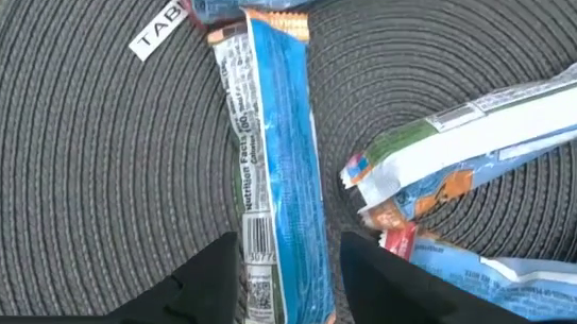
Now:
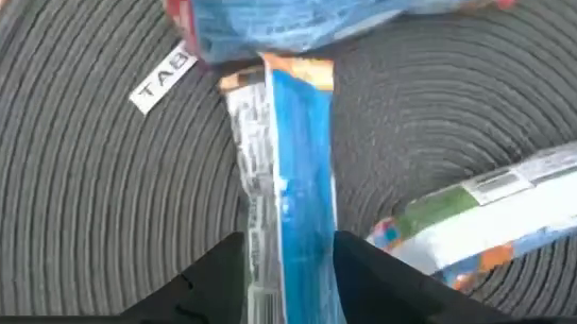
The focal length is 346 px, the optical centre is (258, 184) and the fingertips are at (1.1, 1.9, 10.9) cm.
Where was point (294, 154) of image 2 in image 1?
[276, 94]
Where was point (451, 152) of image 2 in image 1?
[416, 94]
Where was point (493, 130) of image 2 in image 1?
[455, 74]
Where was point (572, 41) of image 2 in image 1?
out of view
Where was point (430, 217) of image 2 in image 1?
[396, 145]
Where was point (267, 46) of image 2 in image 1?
[251, 3]
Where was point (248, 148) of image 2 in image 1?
[235, 91]
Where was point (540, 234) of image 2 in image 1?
[494, 161]
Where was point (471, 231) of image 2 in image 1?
[430, 154]
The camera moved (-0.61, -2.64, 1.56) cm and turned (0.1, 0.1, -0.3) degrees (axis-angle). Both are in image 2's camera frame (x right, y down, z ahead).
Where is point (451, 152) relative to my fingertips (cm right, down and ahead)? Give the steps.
Match in image 1: (416, 94)
Lens distortion: small
Without the rotation = (416, 94) rotated by (-0.1, -0.1, 0.3) degrees = (416, 96)
Parallax in y = 96 − 152 = -56 px
Pixels from centre = 96 − 184 = -88 px
Depth = (focal length × move down − pixels from centre × move ahead) ÷ parallax = (346 × (-2.64) − (-88) × 1.56) ÷ (-56) = (-913.44 − (-137.28)) ÷ (-56) = -776.16 ÷ (-56) = 13.9 cm
Right of the camera = (x − centre x) × depth ÷ focal length = (451 − 258) × 13.9 ÷ 346 = 7.8 cm
Down from the camera = (y − centre y) × depth ÷ focal length = (152 − 184) × 13.9 ÷ 346 = -1.3 cm
From the fingertips = (right, down, depth) − fingertips = (7.8, -1.3, 13.9) − (1.1, 1.9, 10.9) = (6.7, -3.2, 3.0) cm
Between the fingers? no
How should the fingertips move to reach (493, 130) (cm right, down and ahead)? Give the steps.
Match in image 1: (455, 74)
Lens distortion: small
Without the rotation = (455, 74) rotated by (-0.1, -0.1, 0.3) degrees = (455, 76)
Parallax in y = 76 − 130 = -54 px
Pixels from centre = 76 − 184 = -108 px
Depth = (focal length × move down − pixels from centre × move ahead) ÷ parallax = (346 × (-2.64) − (-108) × 1.56) ÷ (-54) = (-913.44 − (-168.48)) ÷ (-54) = -744.96 ÷ (-54) = 13.8 cm
Right of the camera = (x − centre x) × depth ÷ focal length = (493 − 258) × 13.8 ÷ 346 = 9.4 cm
Down from the camera = (y − centre y) × depth ÷ focal length = (130 − 184) × 13.8 ÷ 346 = -2.2 cm
From the fingertips = (right, down, depth) − fingertips = (9.4, -2.2, 13.8) − (1.1, 1.9, 10.9) = (8.3, -4.1, 2.9) cm
Between the fingers? no
